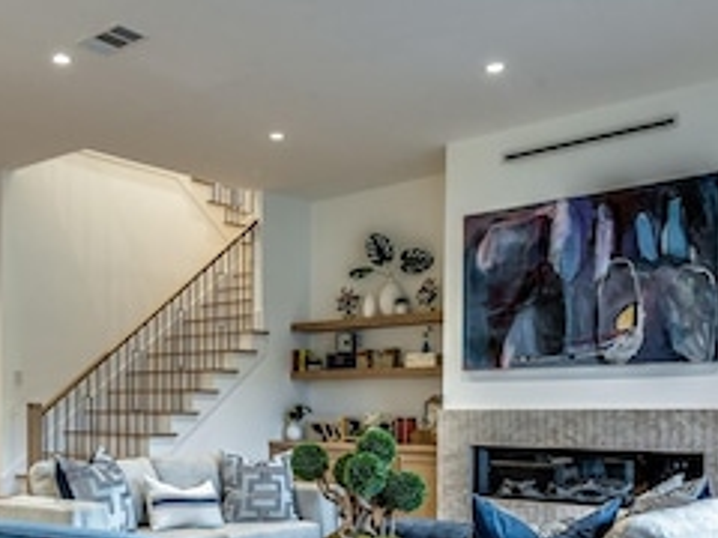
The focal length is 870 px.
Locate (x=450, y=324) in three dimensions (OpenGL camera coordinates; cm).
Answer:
(64, -44, -672)

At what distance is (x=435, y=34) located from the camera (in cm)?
496

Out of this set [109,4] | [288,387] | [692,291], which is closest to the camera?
[109,4]

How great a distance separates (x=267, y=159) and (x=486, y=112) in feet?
6.05

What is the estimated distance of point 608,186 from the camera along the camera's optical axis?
244 inches

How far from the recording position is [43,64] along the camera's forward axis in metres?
5.01

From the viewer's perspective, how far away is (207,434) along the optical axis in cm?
748

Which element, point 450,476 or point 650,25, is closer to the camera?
point 650,25

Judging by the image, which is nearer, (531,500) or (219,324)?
(531,500)

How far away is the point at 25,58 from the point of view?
16.1 feet

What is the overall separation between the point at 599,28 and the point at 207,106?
2.37 m

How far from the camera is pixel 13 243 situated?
23.8 feet

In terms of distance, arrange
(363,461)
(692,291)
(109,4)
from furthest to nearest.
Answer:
1. (692,291)
2. (109,4)
3. (363,461)

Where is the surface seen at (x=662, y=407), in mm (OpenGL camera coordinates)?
(1862, -909, -5771)

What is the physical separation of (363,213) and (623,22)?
3.72 meters

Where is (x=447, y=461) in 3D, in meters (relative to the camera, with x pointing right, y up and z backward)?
(0.63, -1.44, -6.47)

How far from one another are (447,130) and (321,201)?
7.46ft

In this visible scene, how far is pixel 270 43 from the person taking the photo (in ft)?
16.2

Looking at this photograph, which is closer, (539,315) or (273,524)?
(273,524)

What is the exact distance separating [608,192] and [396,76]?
164 centimetres

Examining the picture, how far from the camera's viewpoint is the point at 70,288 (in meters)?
7.72

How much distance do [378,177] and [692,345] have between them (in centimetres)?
317

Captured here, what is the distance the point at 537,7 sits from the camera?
4.73 meters
